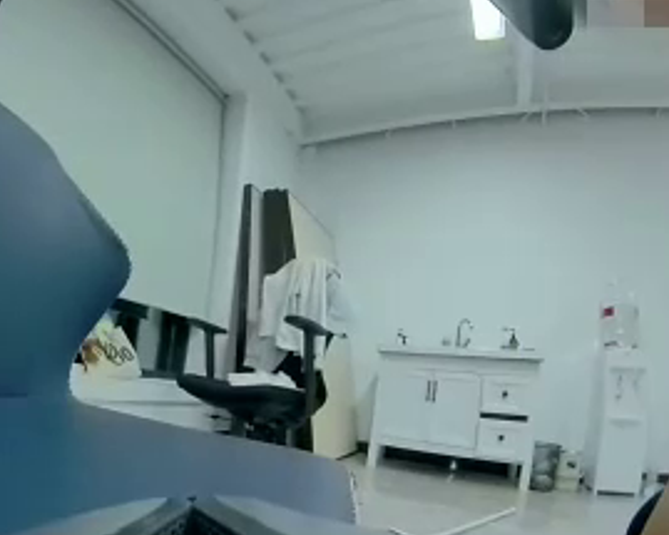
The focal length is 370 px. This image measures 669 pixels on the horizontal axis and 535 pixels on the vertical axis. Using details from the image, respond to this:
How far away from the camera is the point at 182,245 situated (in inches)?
90.26

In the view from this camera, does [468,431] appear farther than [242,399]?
Yes

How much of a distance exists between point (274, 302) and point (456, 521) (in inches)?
54.94

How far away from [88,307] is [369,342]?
2.843 meters

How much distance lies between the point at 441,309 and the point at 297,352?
1.520 meters

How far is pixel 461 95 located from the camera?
3.395m

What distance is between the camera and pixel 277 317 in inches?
80.52

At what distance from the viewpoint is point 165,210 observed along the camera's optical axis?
2159mm

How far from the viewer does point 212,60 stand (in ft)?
8.356

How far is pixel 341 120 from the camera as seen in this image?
3.683m

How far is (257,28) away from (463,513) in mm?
3325

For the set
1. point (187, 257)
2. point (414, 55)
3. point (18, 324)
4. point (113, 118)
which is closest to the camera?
point (18, 324)

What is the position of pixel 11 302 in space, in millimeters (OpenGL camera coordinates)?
(-356, -31, -313)

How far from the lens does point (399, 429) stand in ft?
8.096

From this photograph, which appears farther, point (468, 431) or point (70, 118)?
point (468, 431)

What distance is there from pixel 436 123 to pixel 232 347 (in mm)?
2723

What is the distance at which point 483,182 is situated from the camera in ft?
10.886

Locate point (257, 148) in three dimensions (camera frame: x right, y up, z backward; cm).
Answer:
(-57.0, 96.5, -295.3)

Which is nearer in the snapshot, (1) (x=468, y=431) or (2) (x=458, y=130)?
(1) (x=468, y=431)

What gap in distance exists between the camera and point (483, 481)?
2275mm

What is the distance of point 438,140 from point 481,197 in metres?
0.655

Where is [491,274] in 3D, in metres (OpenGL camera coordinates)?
(1.232, -0.041, -3.093)

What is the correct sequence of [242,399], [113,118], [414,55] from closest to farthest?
1. [242,399]
2. [113,118]
3. [414,55]
